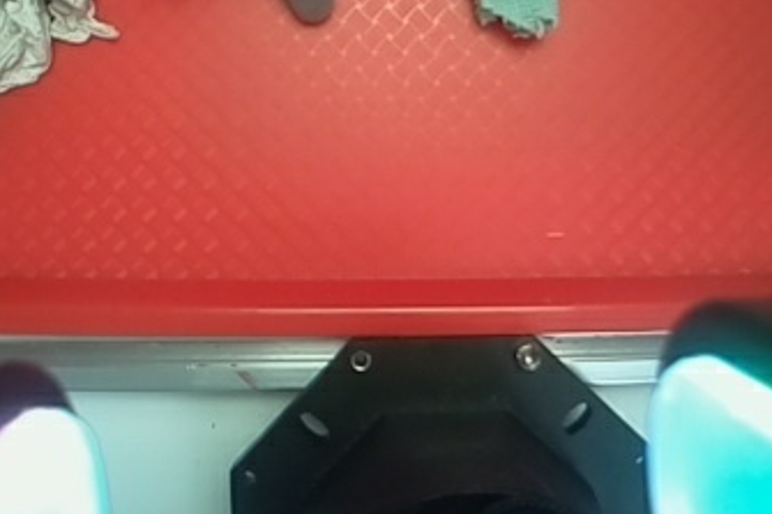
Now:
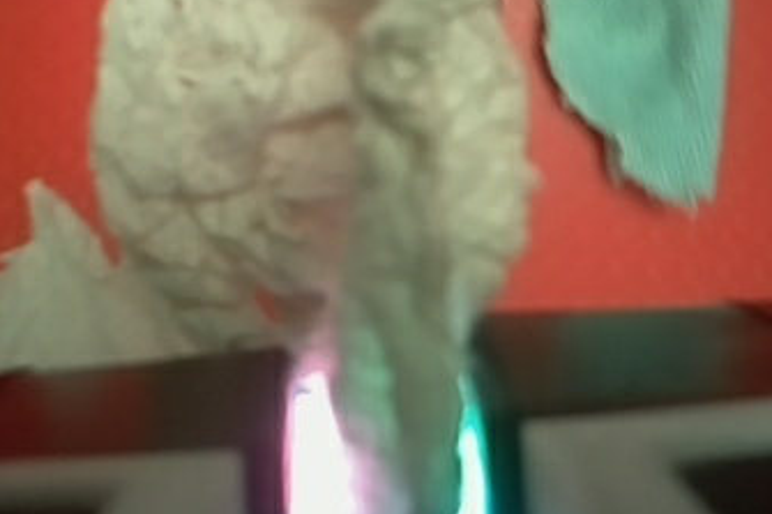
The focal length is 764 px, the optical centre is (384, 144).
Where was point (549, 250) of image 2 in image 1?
[436, 85]
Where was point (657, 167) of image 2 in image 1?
[510, 1]
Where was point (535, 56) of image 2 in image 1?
out of view
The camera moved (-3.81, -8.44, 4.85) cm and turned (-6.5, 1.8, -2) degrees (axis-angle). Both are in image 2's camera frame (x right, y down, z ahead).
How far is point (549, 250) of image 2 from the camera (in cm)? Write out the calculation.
Match in image 1: (436, 85)
Lens distortion: small
Corrected for the turn = (436, 85) rotated by (6.5, -1.8, 2) degrees = (416, -2)
Disparity in y = -2 - 250 = -252 px
Pixels from centre = -2 - 144 = -146 px
Depth = (focal length · move down - pixels from centre · move ahead) / disparity = (764 · (-8.44) - (-146) · 4.85) / (-252) = (-6448.16 - (-708.1)) / (-252) = -5740.06 / (-252) = 22.8 cm
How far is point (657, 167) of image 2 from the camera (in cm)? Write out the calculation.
Match in image 1: (510, 1)
Lens distortion: small
Corrected for the turn = (510, 1) rotated by (6.5, -1.8, 2) degrees = (495, -86)
Disparity in y = -86 - 167 = -253 px
Pixels from centre = -86 - 144 = -230 px
Depth = (focal length · move down - pixels from centre · move ahead) / disparity = (764 · (-8.44) - (-230) · 4.85) / (-253) = (-6448.16 - (-1115.5)) / (-253) = -5332.66 / (-253) = 21.1 cm
